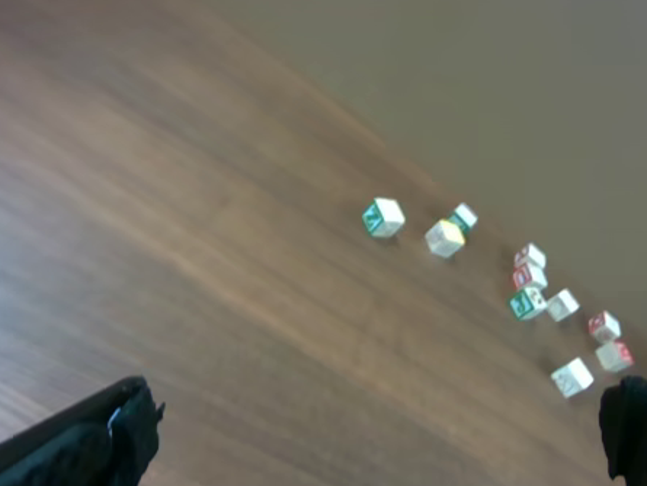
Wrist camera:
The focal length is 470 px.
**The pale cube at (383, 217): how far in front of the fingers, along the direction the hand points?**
Approximately 38.0 cm

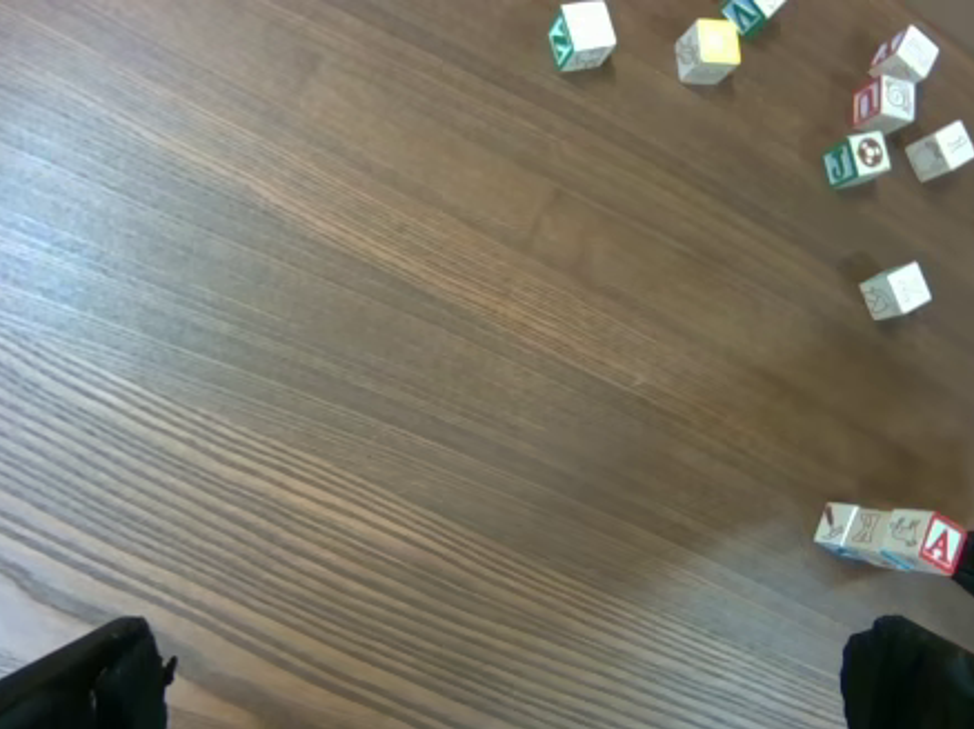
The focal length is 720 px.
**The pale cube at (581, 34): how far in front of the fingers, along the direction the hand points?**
Approximately 43.8 cm

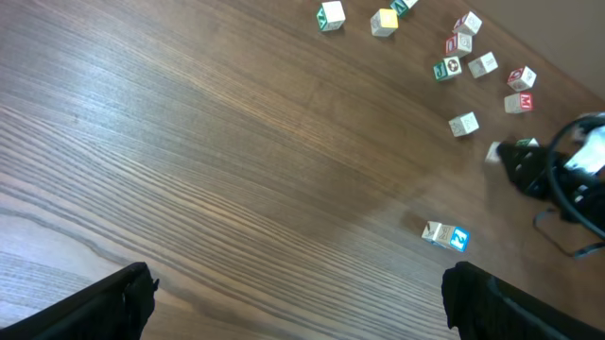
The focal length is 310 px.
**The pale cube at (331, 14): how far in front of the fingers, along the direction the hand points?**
Approximately 44.0 cm

